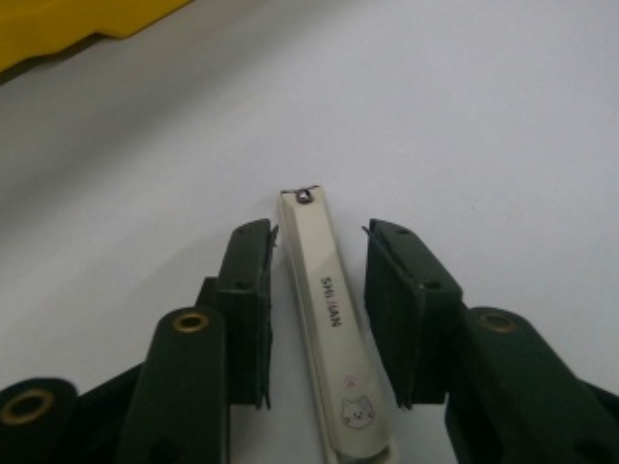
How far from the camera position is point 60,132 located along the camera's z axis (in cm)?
12.9

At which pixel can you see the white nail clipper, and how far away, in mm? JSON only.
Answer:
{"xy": [331, 329], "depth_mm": 97}

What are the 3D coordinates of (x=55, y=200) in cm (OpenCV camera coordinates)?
(-7.5, -0.9, 11.9)

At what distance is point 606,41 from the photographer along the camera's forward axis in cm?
16.2

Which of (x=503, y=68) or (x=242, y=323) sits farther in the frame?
(x=503, y=68)

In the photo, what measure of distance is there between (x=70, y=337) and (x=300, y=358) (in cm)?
5.9

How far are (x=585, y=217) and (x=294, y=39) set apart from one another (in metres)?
0.111

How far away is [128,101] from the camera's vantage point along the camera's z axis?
13.6 centimetres

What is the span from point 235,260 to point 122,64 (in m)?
0.104

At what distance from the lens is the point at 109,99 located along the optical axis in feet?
0.446

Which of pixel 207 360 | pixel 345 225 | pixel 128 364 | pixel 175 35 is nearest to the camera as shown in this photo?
pixel 207 360

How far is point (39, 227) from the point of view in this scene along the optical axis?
0.114 meters

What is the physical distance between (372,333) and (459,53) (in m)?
0.114

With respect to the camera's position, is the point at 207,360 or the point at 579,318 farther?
the point at 579,318

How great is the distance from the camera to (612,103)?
14.9 cm

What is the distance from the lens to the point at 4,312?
10.3 cm

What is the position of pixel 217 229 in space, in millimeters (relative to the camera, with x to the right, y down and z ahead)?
(-26, -1, 118)

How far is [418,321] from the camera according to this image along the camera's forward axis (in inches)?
2.83
